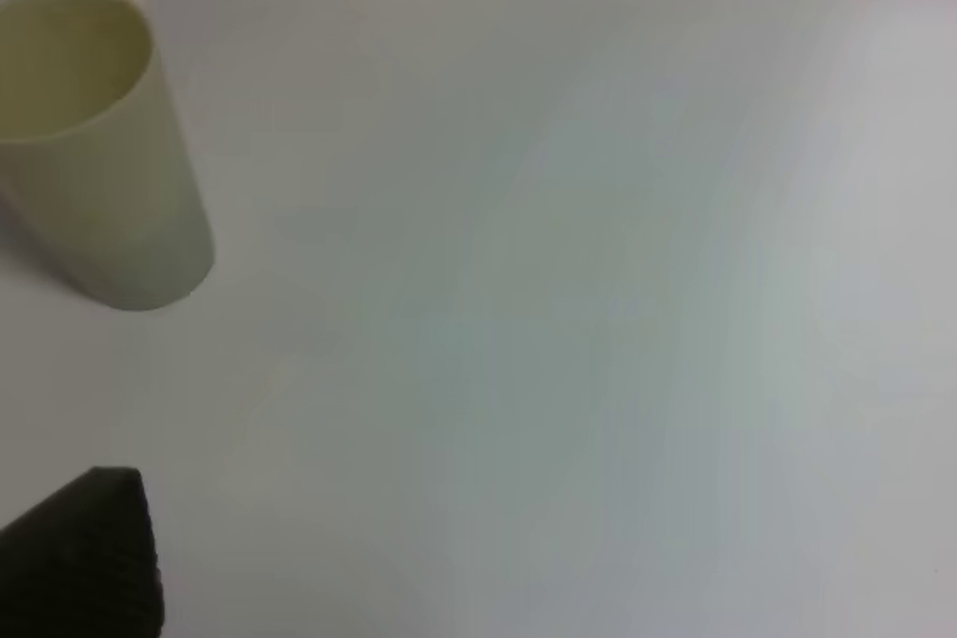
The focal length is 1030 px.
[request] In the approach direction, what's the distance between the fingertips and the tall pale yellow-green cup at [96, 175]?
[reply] approximately 0.220m
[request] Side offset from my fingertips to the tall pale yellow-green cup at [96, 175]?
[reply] left 0.145m
